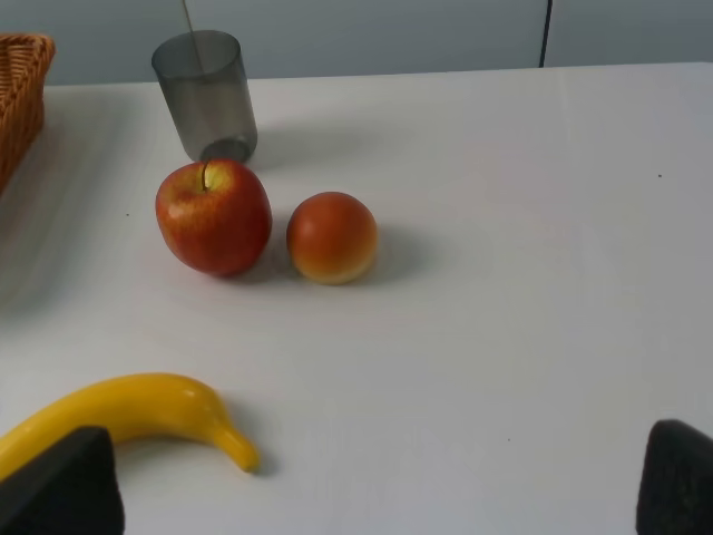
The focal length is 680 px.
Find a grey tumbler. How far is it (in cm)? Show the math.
Pixel: (206, 94)
Edge pixels: (167, 104), (247, 88)
Size in the image = √((247 − 167)² + (104 − 88)²) = 82 px
Real size ≈ 6.3 cm
Distance from the camera = focal length × real size / size in the image = 680 × 6.3 / 82 = 52.2 cm
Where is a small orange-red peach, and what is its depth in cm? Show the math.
Pixel: (332, 236)
Edge pixels: (332, 192), (332, 284)
Size in the image = 284 − 192 = 92 px
Real size ≈ 6.4 cm
Distance from the camera = focal length × real size / size in the image = 680 × 6.4 / 92 = 47.3 cm
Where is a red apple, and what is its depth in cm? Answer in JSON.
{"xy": [214, 217], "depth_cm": 45.2}
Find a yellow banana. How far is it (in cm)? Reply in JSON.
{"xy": [135, 414], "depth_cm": 39.1}
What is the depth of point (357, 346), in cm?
44.8
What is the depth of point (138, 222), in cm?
53.4
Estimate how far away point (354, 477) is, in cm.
38.9
